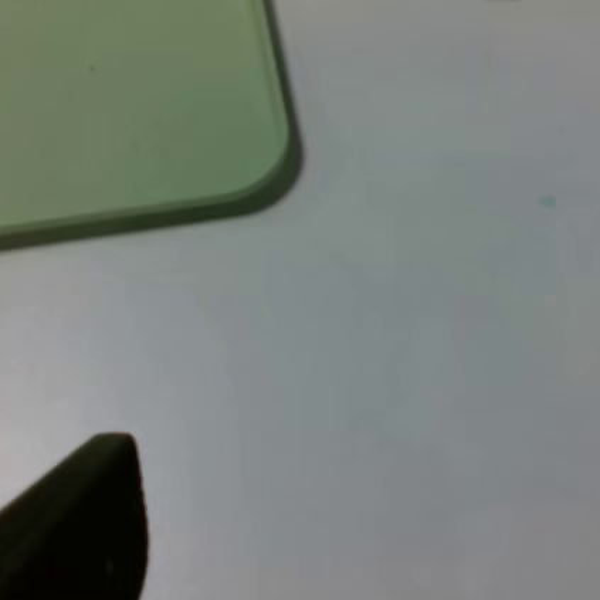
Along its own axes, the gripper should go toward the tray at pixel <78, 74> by 0.12 m left and 0.02 m up.
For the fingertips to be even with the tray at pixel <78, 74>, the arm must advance 0.24 m.
